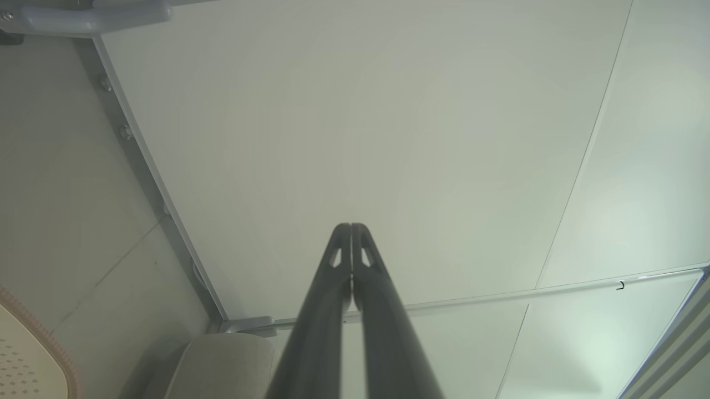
Which of pixel (x=176, y=258) and pixel (x=573, y=88) is at the greater distance from the camera?
pixel (x=176, y=258)

Verify: pixel (x=423, y=276) has smaller depth from the camera than pixel (x=460, y=157). (Y/N)
N

Let me know the depth of pixel (x=470, y=300). Give it in inches. A rough figure will do.
approximately 36 inches

Where along the depth axis is pixel (x=538, y=233), counting from the camera? Give it in inches. A rough figure will do.
approximately 30 inches

Let me know the depth of pixel (x=326, y=179). Give it in inches. A rough figure will do.
approximately 27 inches

